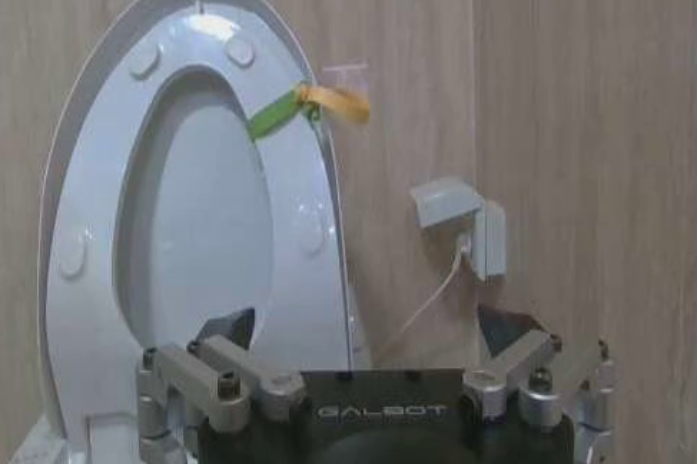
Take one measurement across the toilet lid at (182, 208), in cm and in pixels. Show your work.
Actual size ≈ 36.4 cm
Edge pixels: (42, 220), (336, 195)
Size in the image = √((336 − 42)² + (220 − 195)²) = 295 px
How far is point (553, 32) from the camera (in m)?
0.621
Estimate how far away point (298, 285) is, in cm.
56.5
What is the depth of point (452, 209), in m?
0.818
